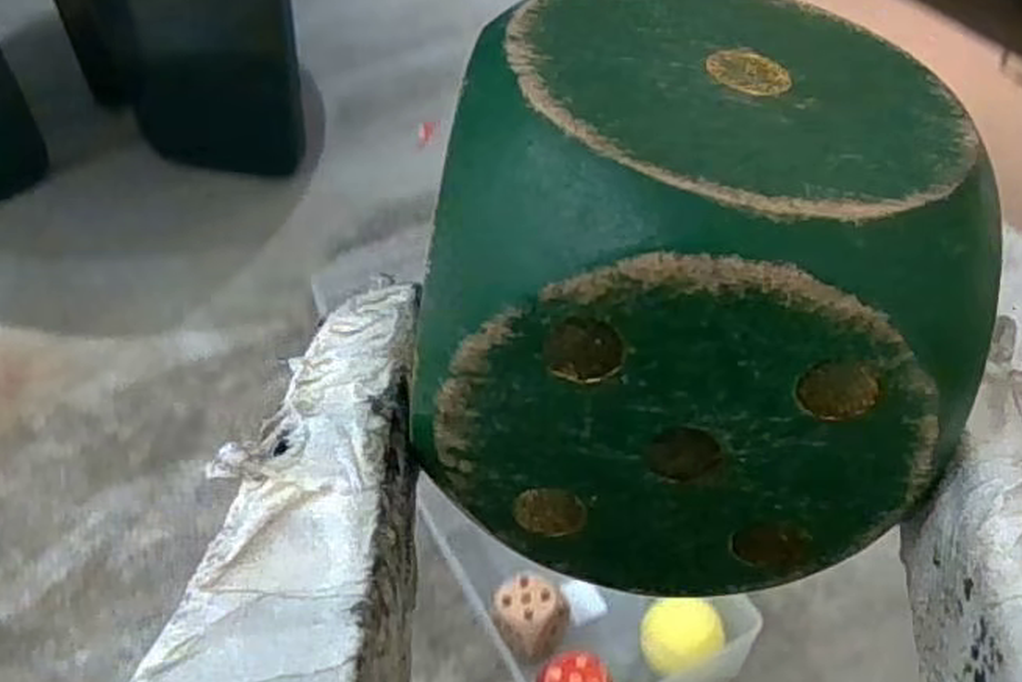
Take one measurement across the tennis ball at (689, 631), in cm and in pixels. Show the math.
Real span ≈ 6.4 cm
Edge pixels: (640, 644), (722, 623)
Apparent span = √((722 − 640)² + (644 − 623)²) = 85 px
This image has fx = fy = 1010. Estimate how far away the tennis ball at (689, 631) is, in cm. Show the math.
Depth = focal length × real span / apparent span = 1010 × 6.4 / 85 = 76.0 cm
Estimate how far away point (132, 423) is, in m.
1.029
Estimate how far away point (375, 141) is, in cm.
139.2
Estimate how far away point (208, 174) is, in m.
1.362
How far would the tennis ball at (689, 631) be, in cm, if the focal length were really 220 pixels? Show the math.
Depth = focal length × real span / apparent span = 220 × 6.4 / 85 = 16.6 cm
